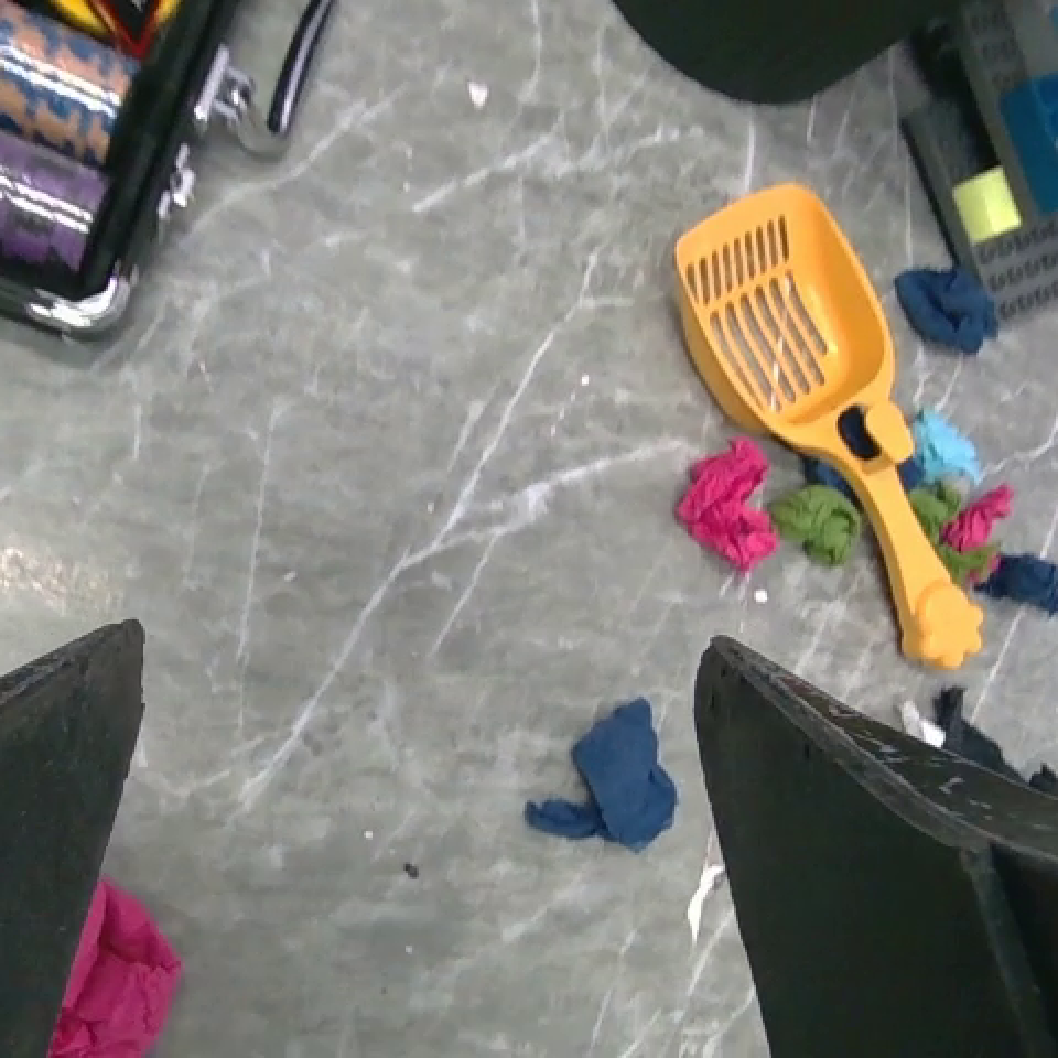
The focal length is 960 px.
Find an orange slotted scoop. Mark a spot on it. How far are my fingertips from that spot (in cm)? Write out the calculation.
Where the fingertips would meet: at (416, 647), depth ≈ 14.9 cm
Orange slotted scoop: at (779, 307), depth ≈ 46.6 cm
Ahead = object depth − fingertip depth = 46.6 − 14.9 = 31.7 cm
Right of the fingertips ≈ 16.5 cm
Down from the fingertips ≈ -12.9 cm
Distance = √(ahead² + right² + down²) = √(31.7² + 16.5² + (-12.9)²) = 38.0 cm
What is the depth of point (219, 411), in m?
0.353
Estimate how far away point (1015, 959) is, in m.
0.065
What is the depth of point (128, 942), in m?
0.296
